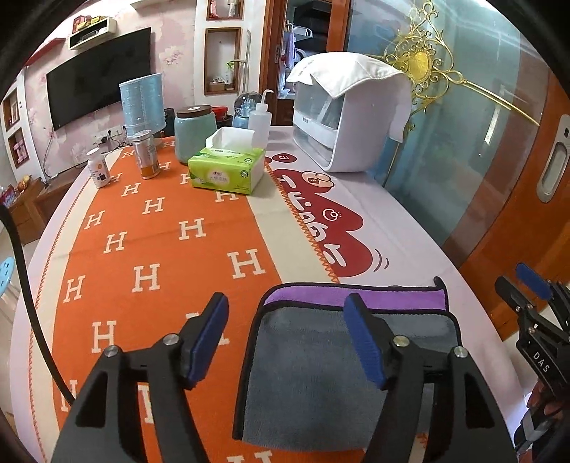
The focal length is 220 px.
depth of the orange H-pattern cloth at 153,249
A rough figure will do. 12in
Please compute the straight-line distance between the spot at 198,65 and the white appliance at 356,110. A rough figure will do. 64in
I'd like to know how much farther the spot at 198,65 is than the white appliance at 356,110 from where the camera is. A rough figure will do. 33in
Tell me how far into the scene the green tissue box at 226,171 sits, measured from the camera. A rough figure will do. 15in
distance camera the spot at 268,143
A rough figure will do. 24in
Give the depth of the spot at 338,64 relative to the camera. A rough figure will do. 13in
